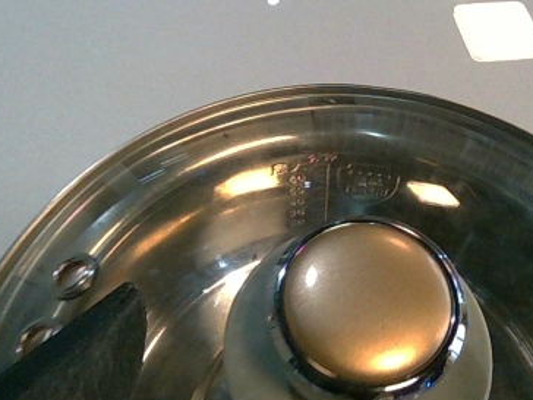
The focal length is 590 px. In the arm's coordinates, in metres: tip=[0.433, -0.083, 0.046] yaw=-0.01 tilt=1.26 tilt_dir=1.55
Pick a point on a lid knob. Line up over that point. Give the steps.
Lid knob: pixel (368, 330)
Where the gripper would land: (368, 359)
Offset right in the picture: about 0.000 m
Offset up in the picture: about 0.006 m
Picture right, in the arm's axes = (cos(yaw), sin(yaw)) = (cos(-0.01), sin(-0.01)) = (1.000, -0.010)
Picture up, in the arm's axes = (-sin(yaw), cos(yaw)) = (0.010, 1.000)
Move = offset right * picture right + offset up * picture up = 0.000 * (1.000, -0.010) + 0.006 * (0.010, 1.000) = (0.000, 0.006) m
Target = tip + move = (0.433, -0.083) + (0.000, 0.006) = (0.433, -0.077) m
Distance to move = sqrt(0.000^2 + 0.006^2) = 0.006 m
Lined up already (within 0.02 m)? 0.006 < 0.02, so yes
